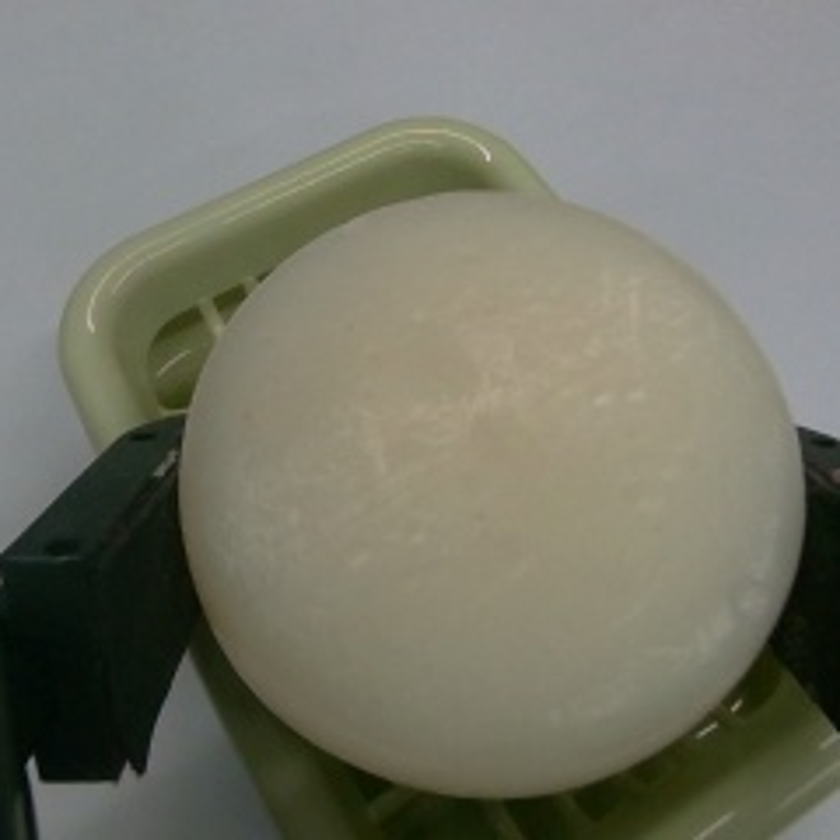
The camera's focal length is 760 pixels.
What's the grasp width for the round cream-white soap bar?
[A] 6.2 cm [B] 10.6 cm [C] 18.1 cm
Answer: A
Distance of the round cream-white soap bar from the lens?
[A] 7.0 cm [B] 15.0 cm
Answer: A
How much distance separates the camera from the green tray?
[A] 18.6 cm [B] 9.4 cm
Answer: B
